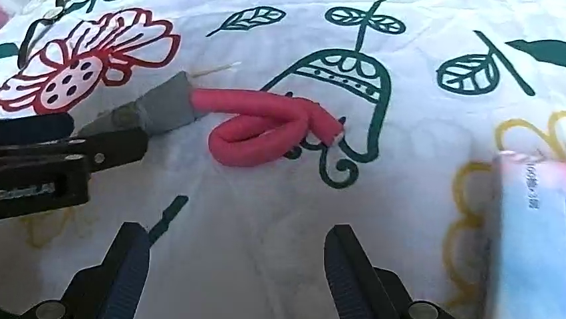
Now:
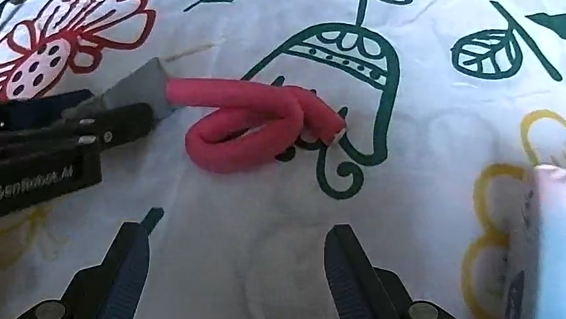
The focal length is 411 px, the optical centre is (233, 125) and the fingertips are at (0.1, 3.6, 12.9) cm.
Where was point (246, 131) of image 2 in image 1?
[260, 133]
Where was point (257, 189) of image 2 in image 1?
[268, 180]
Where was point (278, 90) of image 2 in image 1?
[288, 101]
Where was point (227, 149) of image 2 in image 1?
[243, 147]
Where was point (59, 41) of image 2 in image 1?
[91, 58]
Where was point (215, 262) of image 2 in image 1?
[231, 238]
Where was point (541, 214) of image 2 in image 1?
[502, 188]
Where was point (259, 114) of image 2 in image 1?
[272, 120]
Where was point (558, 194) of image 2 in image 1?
[517, 172]
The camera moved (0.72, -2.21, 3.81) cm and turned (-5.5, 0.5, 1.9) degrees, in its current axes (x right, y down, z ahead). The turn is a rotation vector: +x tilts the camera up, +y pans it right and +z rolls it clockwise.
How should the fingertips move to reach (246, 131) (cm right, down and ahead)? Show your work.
In image 1: (260, 133)
Lens distortion: small
Corrected for the turn = (260, 133) rotated by (5.5, -0.5, -1.9) degrees = (256, 93)
Parallax in y = 93 − 131 = -38 px
Pixels from centre = 93 − 125 = -32 px
Depth = (focal length × move down − pixels from centre × move ahead) ÷ parallax = (411 × (-2.21) − (-32) × 3.81) ÷ (-38) = (-908.31 − (-121.92)) ÷ (-38) = -786.39 ÷ (-38) = 20.7 cm
Right of the camera = (x − centre x) × depth ÷ focal length = (246 − 233) × 20.7 ÷ 411 = 0.7 cm
Down from the camera = (y − centre y) × depth ÷ focal length = (131 − 125) × 20.7 ÷ 411 = 0.3 cm
Offset = (right, down, depth) − fingertips = (0.7, 0.3, 20.7) − (0.1, 3.6, 12.9) = (0.6, -3.3, 7.8) cm
Between the fingers? no
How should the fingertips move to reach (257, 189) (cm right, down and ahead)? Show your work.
In image 1: (268, 180)
Lens distortion: small
Corrected for the turn = (268, 180) rotated by (5.5, -0.5, -1.9) degrees = (265, 139)
Parallax in y = 139 − 189 = -50 px
Pixels from centre = 139 − 125 = 14 px
Depth = (focal length × move down − pixels from centre × move ahead) ÷ parallax = (411 × (-2.21) − 14 × 3.81) ÷ (-50) = (-908.31 − 53.34) ÷ (-50) = -961.65 ÷ (-50) = 19.2 cm
Right of the camera = (x − centre x) × depth ÷ focal length = (257 − 233) × 19.2 ÷ 411 = 1.1 cm
Down from the camera = (y − centre y) × depth ÷ focal length = (189 − 125) × 19.2 ÷ 411 = 3.0 cm
Offset = (right, down, depth) − fingertips = (1.1, 3.0, 19.2) − (0.1, 3.6, 12.9) = (1.0, -0.6, 6.3) cm
Between the fingers? no
